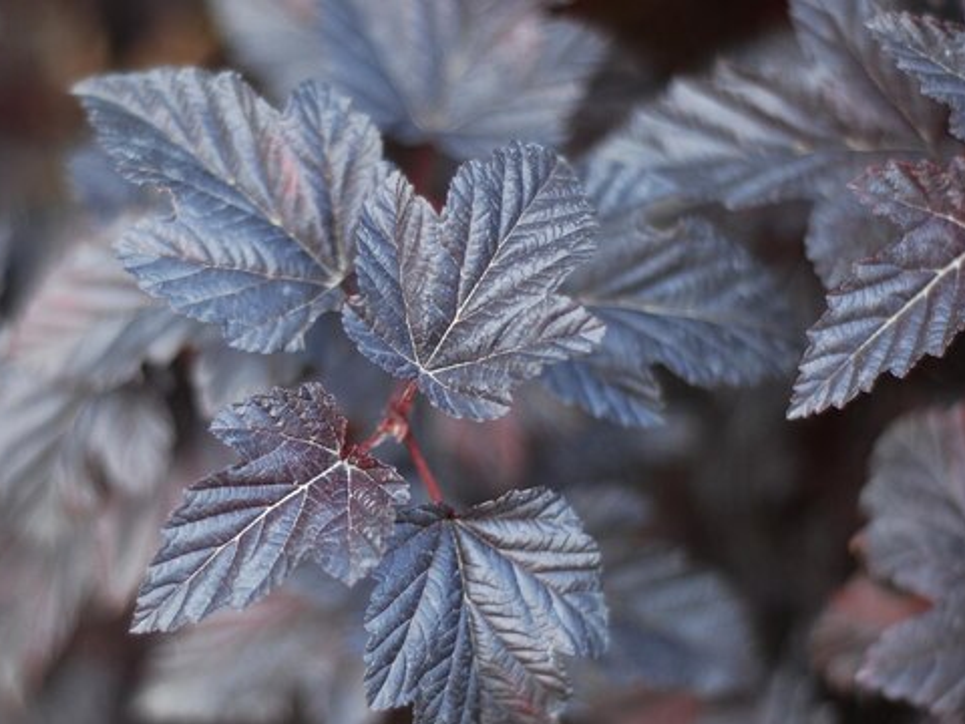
please estimate depth for the maple-like leaf shape at (x=483, y=634)
29.2 centimeters

Depth estimate for the red stem at (x=403, y=435), please.
30.6 centimeters

Checking: how far is the point at (x=473, y=696) from my camera right now?
29.4 centimeters

Between the point at (x=582, y=469) and the point at (x=230, y=115), what's closest to the camera?
The point at (x=230, y=115)

